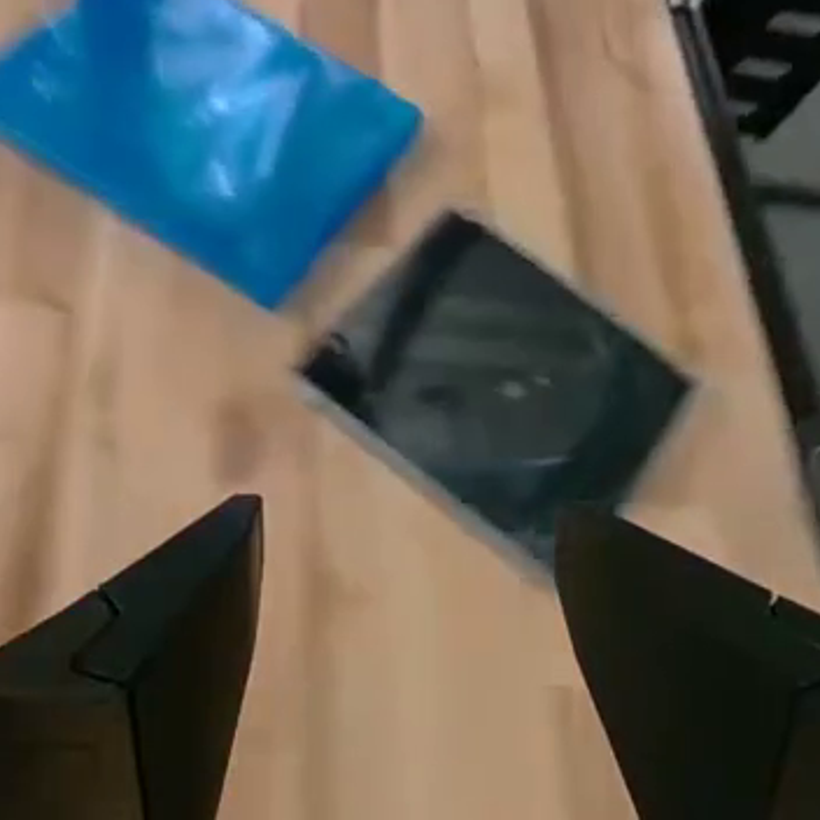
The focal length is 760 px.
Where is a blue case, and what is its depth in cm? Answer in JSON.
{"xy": [175, 105], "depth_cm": 35.1}
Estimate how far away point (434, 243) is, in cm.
35.9
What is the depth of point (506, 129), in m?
0.402
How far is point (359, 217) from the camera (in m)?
0.358
